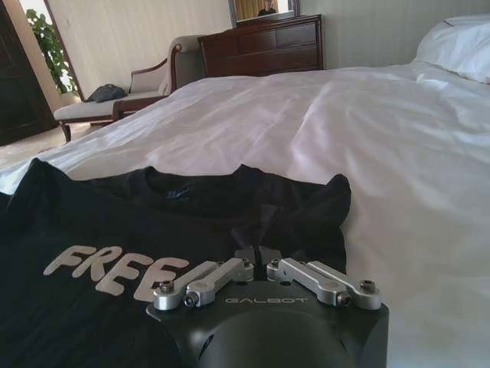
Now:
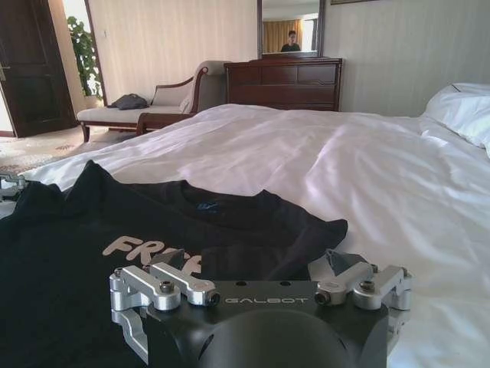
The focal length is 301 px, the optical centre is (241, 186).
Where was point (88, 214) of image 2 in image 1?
[35, 223]
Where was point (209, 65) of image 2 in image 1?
[182, 42]
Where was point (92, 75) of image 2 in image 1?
[64, 71]
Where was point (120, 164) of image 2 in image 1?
[79, 159]
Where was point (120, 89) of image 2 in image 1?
[95, 81]
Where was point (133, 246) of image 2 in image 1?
[83, 257]
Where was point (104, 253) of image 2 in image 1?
[45, 272]
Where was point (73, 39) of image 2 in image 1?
[36, 34]
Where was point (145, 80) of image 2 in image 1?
[119, 67]
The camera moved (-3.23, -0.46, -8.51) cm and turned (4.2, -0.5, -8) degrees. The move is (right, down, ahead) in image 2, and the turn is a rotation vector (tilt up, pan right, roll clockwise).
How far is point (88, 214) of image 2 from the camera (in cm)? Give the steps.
Same point in image 1: (35, 223)
Lens distortion: small
Corrected for the turn = (35, 223) rotated by (-4.2, 0.5, 8) degrees = (32, 216)
Parallax in x = 32 - 88 = -56 px
Pixels from centre = 32 - 241 = -209 px
Depth = (focal length * move right - pixels from centre * move ahead) / parallax = (301 * (-3.23) - (-209) * (-8.51)) / (-56) = (-972.23 - 1778.59) / (-56) = -2750.82 / (-56) = 49.1 cm
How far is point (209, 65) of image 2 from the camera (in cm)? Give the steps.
Same point in image 1: (182, 42)
Lens distortion: small
Corrected for the turn = (182, 42) rotated by (-4.2, 0.5, 8) degrees = (205, 62)
Parallax in x = 205 - 209 = -4 px, too small to triangulate
Depth by eye ≈ 287.6 cm
